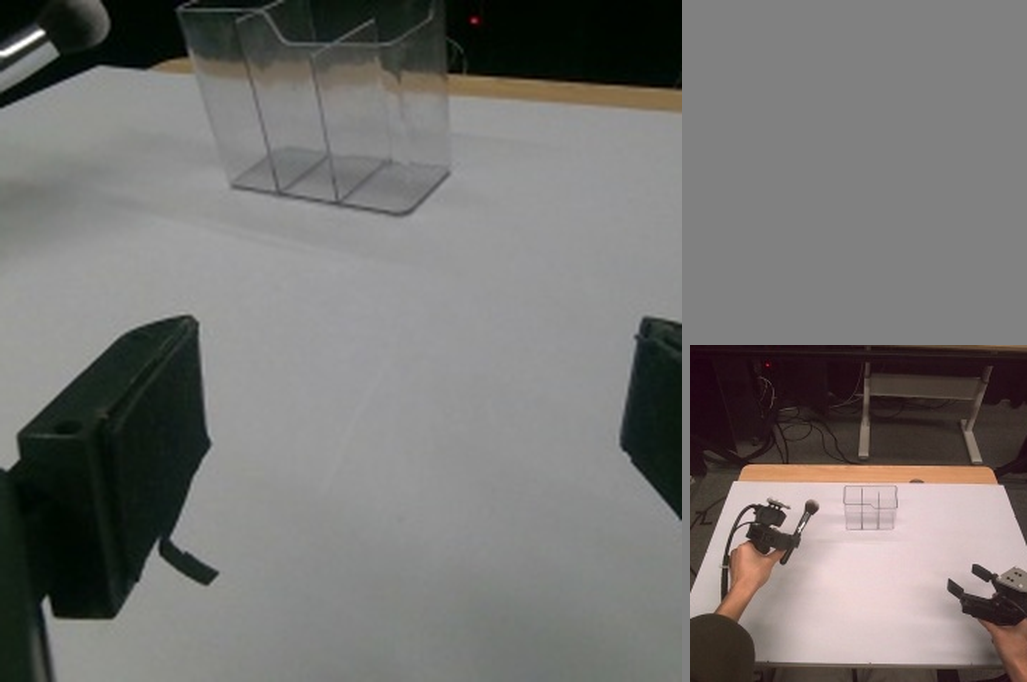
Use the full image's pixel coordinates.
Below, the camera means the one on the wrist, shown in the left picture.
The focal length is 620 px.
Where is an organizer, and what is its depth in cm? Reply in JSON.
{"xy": [334, 106], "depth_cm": 29.9}
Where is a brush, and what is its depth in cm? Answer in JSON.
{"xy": [27, 49], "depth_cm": 33.8}
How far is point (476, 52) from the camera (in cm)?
181.9
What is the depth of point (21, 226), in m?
0.378
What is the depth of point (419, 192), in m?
0.322
